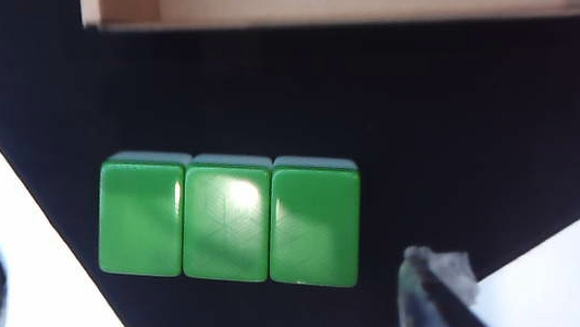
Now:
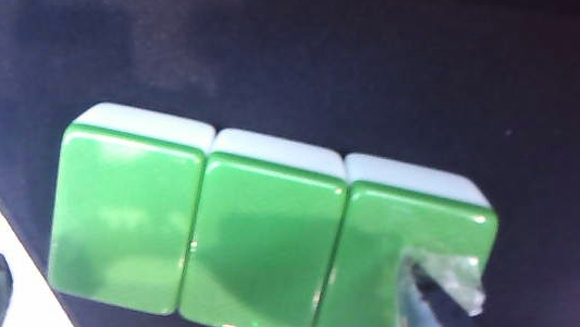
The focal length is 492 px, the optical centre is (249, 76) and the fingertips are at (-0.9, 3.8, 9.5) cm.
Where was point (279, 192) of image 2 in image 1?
[230, 180]
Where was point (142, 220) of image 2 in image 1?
[152, 213]
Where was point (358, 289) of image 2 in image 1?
[289, 234]
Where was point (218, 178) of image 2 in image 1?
[193, 178]
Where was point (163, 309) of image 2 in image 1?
[174, 271]
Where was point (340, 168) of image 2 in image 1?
[267, 163]
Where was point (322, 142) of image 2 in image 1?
[259, 153]
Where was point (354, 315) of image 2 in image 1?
[290, 252]
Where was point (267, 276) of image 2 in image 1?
[233, 236]
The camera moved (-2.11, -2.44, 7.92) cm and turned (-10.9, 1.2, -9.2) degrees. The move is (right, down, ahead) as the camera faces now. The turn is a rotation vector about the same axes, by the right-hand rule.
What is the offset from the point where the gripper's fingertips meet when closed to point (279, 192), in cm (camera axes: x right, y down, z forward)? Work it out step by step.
In image 1: (230, 180)
Lens distortion: small
Without the rotation = (230, 180) rotated by (10.9, -1.2, 9.2) degrees = (212, 80)
Disparity in y = 80 − 192 = -112 px
Pixels from centre = 80 − 76 = 4 px
Depth = (focal length × move down − pixels from centre × move ahead) ÷ disparity = (492 × (-2.44) − 4 × 7.92) ÷ (-112) = (-1200.48 − 31.68) ÷ (-112) = -1232.16 ÷ (-112) = 11.0 cm
Right of the camera = (x − centre x) × depth ÷ focal length = (279 − 249) × 11.0 ÷ 492 = 0.7 cm
Down from the camera = (y − centre y) × depth ÷ focal length = (192 − 76) × 11.0 ÷ 492 = 2.6 cm
From the fingertips = (right, down, depth) − fingertips = (0.7, 2.6, 11.0) − (-0.9, 3.8, 9.5) = (1.6, -1.2, 1.5) cm
Would closing now pinch that exact spot? no
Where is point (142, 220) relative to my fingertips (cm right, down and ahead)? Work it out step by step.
In image 1: (152, 213)
Lens distortion: small
Without the rotation = (152, 213) rotated by (10.9, -1.2, 9.2) degrees = (132, 99)
Disparity in y = 99 − 220 = -121 px
Pixels from centre = 99 − 76 = 23 px
Depth = (focal length × move down − pixels from centre × move ahead) ÷ disparity = (492 × (-2.44) − 23 × 7.92) ÷ (-121) = (-1200.48 − 182.16) ÷ (-121) = -1382.64 ÷ (-121) = 11.4 cm
Right of the camera = (x − centre x) × depth ÷ focal length = (142 − 249) × 11.4 ÷ 492 = -2.5 cm
Down from the camera = (y − centre y) × depth ÷ focal length = (220 − 76) × 11.4 ÷ 492 = 3.3 cm
From the fingertips = (right, down, depth) − fingertips = (-2.5, 3.3, 11.4) − (-0.9, 3.8, 9.5) = (-1.6, -0.5, 1.9) cm
Would closing now pinch that exact spot? no
